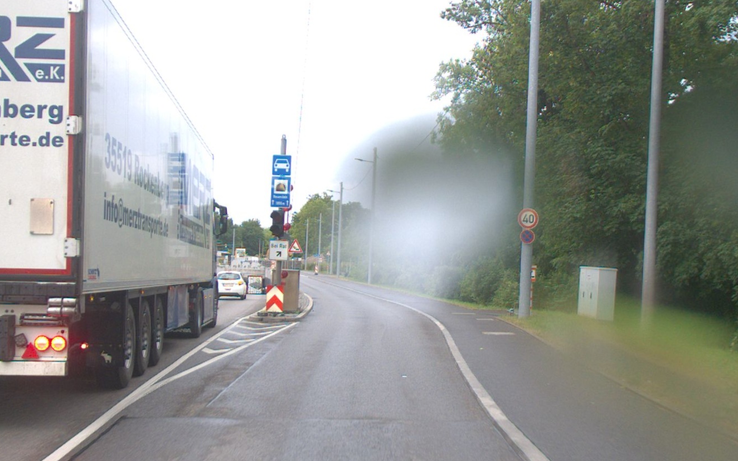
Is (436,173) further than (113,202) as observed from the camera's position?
Yes

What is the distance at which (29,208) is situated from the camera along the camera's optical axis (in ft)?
24.0

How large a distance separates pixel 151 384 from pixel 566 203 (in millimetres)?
20830

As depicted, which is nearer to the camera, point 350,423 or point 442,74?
point 350,423

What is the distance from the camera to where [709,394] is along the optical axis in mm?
10681

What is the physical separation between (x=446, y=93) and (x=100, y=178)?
49377 millimetres

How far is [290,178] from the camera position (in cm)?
2710

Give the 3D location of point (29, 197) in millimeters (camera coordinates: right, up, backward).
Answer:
(-2775, 260, -7310)

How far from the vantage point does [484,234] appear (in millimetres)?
49143

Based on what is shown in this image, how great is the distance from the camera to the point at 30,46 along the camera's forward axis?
287 inches

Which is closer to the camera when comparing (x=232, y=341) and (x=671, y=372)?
(x=671, y=372)

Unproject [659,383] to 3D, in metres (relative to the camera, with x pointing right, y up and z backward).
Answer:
(3.73, -1.88, -11.58)

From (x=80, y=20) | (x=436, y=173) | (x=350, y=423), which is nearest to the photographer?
(x=80, y=20)

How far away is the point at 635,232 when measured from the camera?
32880 mm

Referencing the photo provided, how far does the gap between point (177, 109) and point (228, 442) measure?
309 inches

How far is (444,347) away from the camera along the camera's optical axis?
17926mm

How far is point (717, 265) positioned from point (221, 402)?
65.7 feet

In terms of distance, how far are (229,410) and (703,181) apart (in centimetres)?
2066

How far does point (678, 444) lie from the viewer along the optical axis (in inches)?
309

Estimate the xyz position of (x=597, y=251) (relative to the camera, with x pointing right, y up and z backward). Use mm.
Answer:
(8480, -754, -33592)

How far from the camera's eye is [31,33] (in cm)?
734

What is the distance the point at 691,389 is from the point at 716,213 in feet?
54.7

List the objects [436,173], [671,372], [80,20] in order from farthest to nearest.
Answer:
[436,173] → [671,372] → [80,20]
